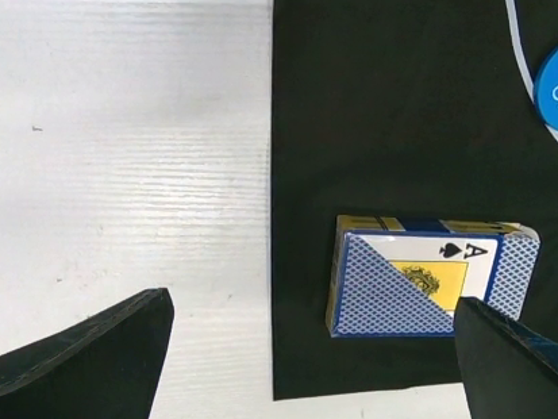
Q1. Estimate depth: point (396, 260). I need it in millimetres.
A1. 278 mm

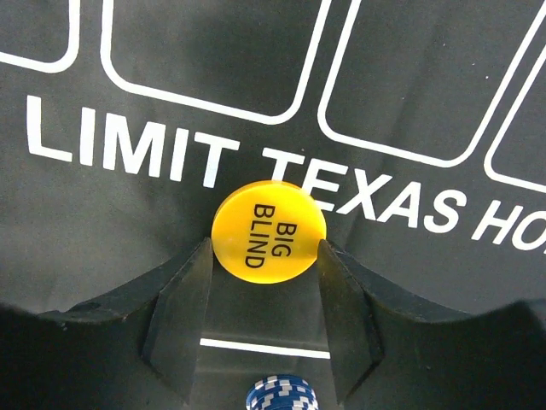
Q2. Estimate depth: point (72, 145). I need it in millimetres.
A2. 125 mm

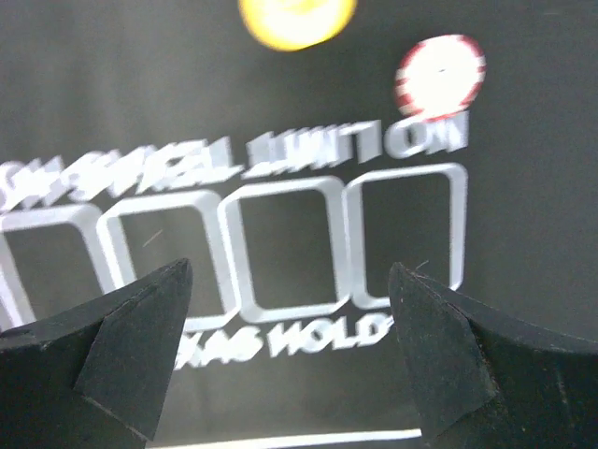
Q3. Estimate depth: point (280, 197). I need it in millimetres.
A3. 234 mm

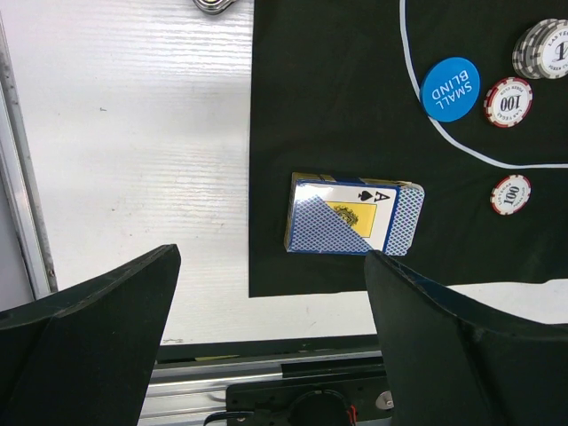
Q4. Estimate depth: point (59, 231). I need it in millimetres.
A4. 285 mm

